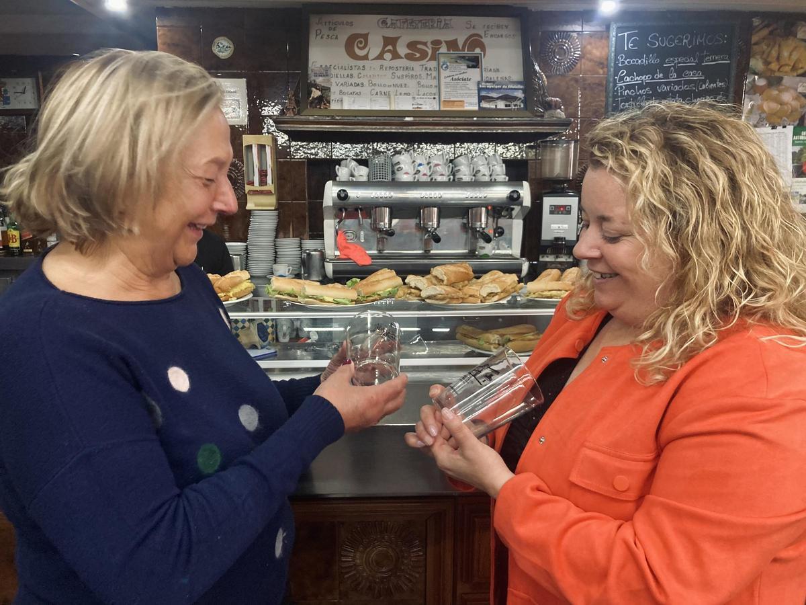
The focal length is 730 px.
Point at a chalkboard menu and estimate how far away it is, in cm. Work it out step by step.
Location: (669, 62)
Edges: (608, 72), (736, 54)
Size in pixels = sqrt((736 - 608)**2 + (72 - 54)**2) = 129 px
Actual size ~ 52.3 cm
Depth = focal length * actual size / size in pixels = 730 * 52.3 / 129 = 296.0 cm
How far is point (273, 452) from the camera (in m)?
0.880
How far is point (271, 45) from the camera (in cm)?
295.4
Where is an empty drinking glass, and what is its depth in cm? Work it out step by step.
Location: (491, 392)
Edges: (439, 408), (533, 376)
Size in pixels = sqrt((533 - 439)**2 + (408 - 376)**2) = 99 px
Actual size ~ 13.4 cm
Depth = focal length * actual size / size in pixels = 730 * 13.4 / 99 = 98.8 cm
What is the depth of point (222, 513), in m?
0.835
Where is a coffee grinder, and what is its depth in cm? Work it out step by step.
Location: (557, 203)
Edges: (557, 267), (559, 138)
Size in pixels = sqrt((559 - 557)**2 + (267 - 138)**2) = 129 px
Actual size ~ 50.9 cm
Depth = focal length * actual size / size in pixels = 730 * 50.9 / 129 = 288.0 cm
